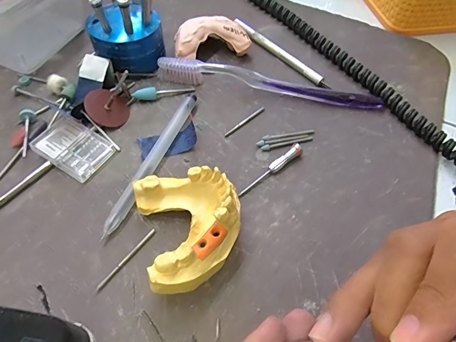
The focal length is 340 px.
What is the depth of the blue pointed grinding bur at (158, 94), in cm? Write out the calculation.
Edge pixels: (132, 92), (192, 92)
Actual size across the view ≈ 4.9 cm
Apparent size = 192 - 132 = 60 px
Distance from the camera = focal length · actual size / apparent size = 340 · 4.9 / 60 = 27.8 cm
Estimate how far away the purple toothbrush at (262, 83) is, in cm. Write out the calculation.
Edge pixels: (158, 67), (380, 99)
Actual size across the view ≈ 18.7 cm
Apparent size = √((380 - 158)² + (99 - 67)²) = 224 px
Distance from the camera = focal length · actual size / apparent size = 340 · 18.7 / 224 = 28.4 cm
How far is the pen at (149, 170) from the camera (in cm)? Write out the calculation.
Edge pixels: (194, 95), (102, 239)
Actual size across the view ≈ 12.0 cm
Apparent size = √((194 - 102)² + (239 - 95)²) = 171 px
Distance from the camera = focal length · actual size / apparent size = 340 · 12.0 / 171 = 23.9 cm
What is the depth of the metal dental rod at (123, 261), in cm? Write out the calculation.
Edge pixels: (155, 229), (95, 291)
Actual size across the view ≈ 5.0 cm
Apparent size = √((155 - 95)² + (291 - 229)²) = 86 px
Distance from the camera = focal length · actual size / apparent size = 340 · 5.0 / 86 = 19.8 cm
